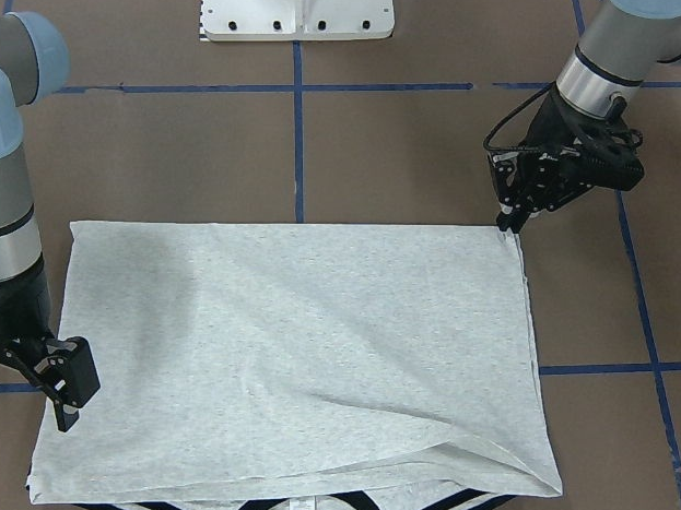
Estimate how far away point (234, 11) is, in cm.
102.4
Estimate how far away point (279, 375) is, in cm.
82.8
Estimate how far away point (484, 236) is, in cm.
90.0
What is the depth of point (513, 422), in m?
0.799
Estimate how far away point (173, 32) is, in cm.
102.6
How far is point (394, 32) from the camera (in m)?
1.035
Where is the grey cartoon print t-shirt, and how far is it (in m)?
(266, 389), 0.809 m
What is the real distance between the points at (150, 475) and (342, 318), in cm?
26.1
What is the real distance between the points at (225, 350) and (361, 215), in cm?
23.3
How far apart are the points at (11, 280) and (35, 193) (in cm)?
37.9
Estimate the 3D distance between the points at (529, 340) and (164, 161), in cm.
49.4
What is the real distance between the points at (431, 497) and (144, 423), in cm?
31.0
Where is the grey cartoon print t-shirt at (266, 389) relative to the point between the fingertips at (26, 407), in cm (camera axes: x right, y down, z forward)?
20.9, -0.1, 11.0
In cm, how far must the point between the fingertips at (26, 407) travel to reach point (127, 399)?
12.4
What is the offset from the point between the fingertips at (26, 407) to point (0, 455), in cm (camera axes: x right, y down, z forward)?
-6.4, 6.5, 8.6
